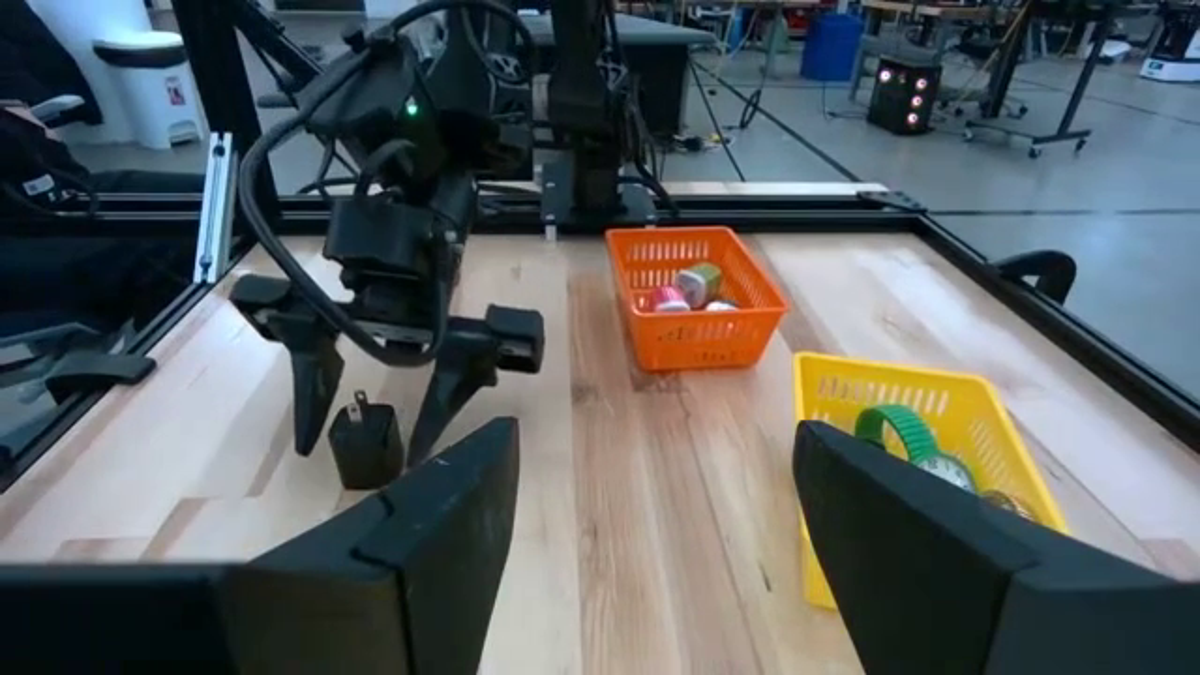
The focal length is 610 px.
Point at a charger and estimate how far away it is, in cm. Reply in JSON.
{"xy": [364, 432], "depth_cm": 33.3}
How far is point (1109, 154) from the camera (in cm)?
396.6
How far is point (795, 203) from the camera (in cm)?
72.9
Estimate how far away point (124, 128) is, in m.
3.498
